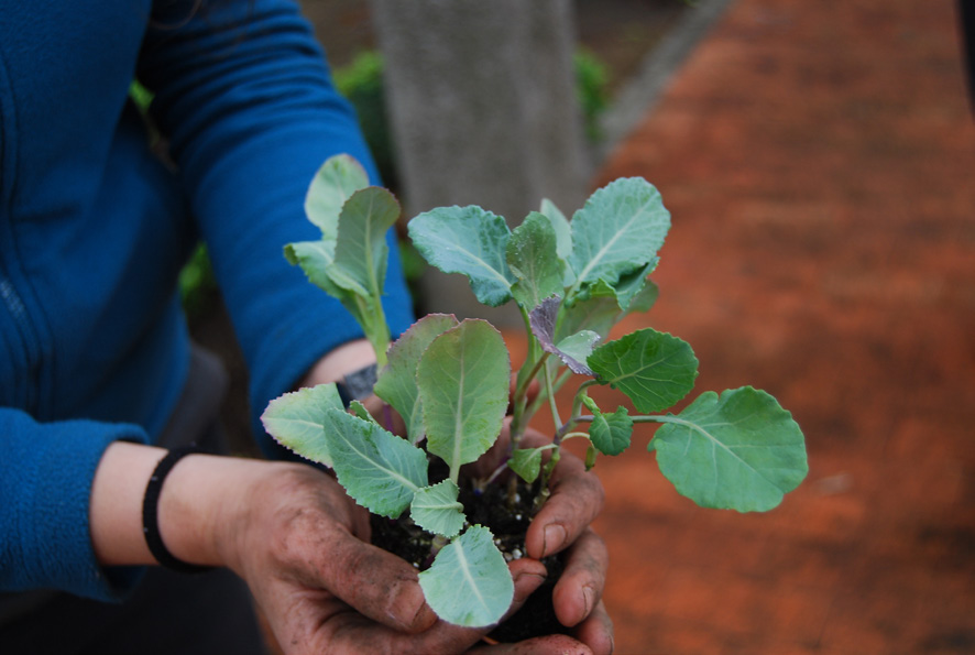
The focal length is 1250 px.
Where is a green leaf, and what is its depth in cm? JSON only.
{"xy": [463, 391], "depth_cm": 57.0}
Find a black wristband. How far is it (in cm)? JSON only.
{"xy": [154, 514], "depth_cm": 66.2}
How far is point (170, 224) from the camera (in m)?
0.828
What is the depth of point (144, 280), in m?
0.789
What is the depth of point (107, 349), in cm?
75.4
